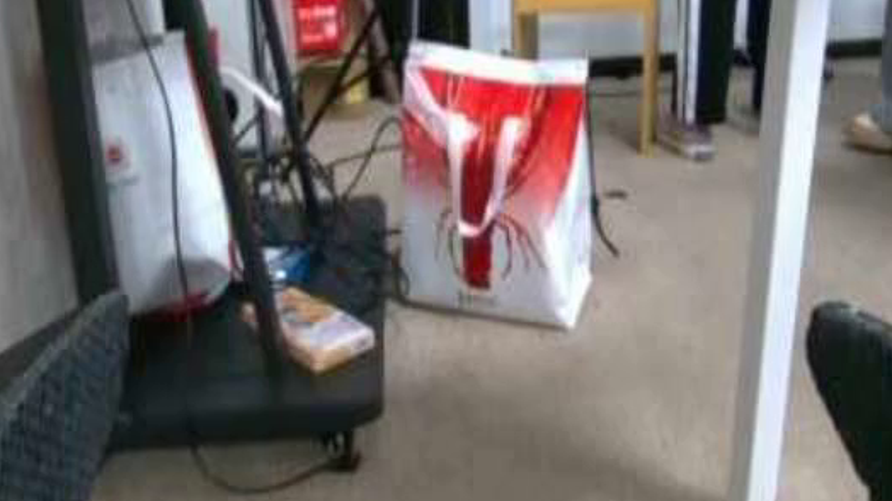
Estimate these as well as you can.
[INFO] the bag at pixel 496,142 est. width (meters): 0.29
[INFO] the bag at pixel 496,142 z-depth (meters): 1.24
